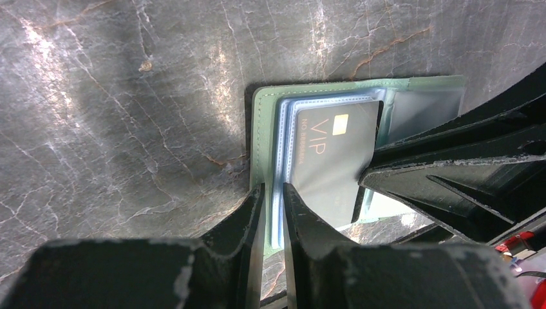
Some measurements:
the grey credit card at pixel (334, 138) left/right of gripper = right
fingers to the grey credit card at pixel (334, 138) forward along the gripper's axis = 19mm
